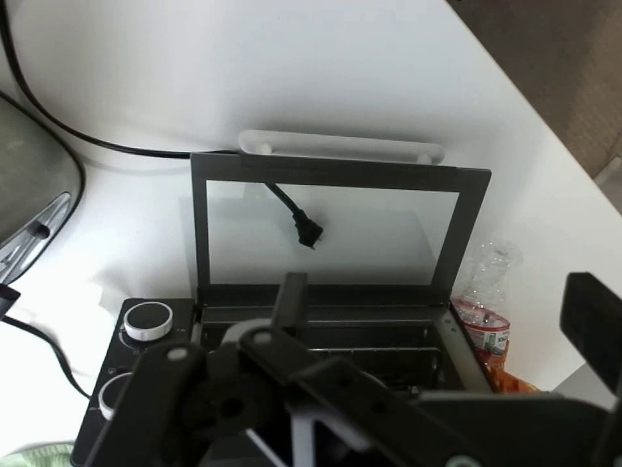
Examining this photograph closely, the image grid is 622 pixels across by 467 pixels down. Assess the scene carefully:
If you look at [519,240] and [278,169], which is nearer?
[278,169]

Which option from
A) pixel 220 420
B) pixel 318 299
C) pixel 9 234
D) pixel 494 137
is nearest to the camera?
pixel 220 420

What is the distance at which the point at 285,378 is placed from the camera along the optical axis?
0.10 metres

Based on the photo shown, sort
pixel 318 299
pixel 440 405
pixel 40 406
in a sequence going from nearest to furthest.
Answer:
1. pixel 440 405
2. pixel 318 299
3. pixel 40 406

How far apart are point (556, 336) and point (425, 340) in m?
0.22

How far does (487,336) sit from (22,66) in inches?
21.08

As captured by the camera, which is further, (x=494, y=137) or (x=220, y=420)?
(x=494, y=137)

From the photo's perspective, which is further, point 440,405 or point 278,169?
point 278,169

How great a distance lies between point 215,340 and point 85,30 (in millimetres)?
303

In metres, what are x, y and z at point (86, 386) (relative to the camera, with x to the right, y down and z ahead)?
(-0.266, 0.182, 0.587)

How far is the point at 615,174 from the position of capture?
1331mm

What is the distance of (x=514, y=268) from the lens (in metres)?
0.57

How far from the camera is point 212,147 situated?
18.70 inches

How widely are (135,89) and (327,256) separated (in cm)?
25.4

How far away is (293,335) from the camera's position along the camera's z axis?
0.13 m

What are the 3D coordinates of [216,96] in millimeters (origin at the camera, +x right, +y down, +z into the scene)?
(-87, -128, 454)

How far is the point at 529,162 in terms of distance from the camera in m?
0.51

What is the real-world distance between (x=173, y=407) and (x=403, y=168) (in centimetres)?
38.3

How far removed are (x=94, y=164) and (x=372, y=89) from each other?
278 mm

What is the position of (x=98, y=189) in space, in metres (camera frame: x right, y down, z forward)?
(-0.207, -0.043, 0.484)

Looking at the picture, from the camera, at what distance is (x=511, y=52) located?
3.896ft

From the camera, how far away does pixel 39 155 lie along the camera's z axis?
423 mm

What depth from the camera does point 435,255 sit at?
0.55 m
